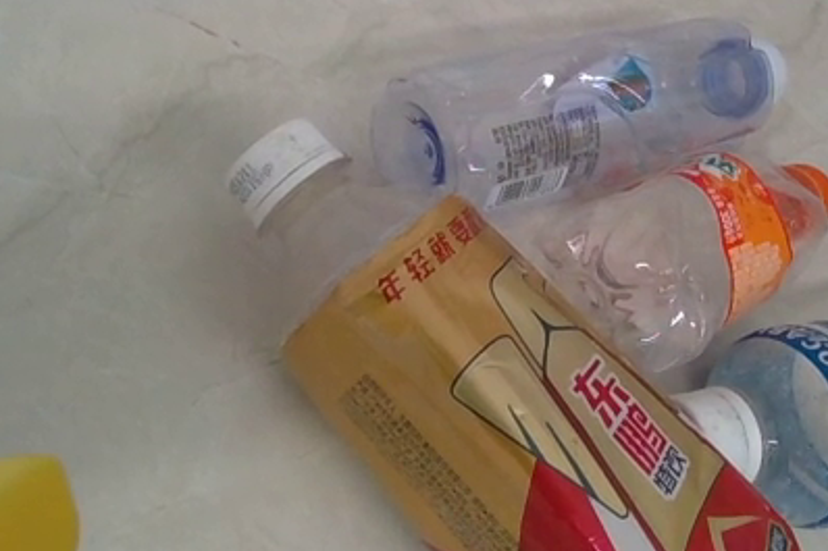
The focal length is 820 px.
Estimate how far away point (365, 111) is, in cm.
28.9
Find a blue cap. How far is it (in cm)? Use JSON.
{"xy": [733, 77], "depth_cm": 33.2}
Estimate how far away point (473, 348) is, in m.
0.192
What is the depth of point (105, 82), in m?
0.249
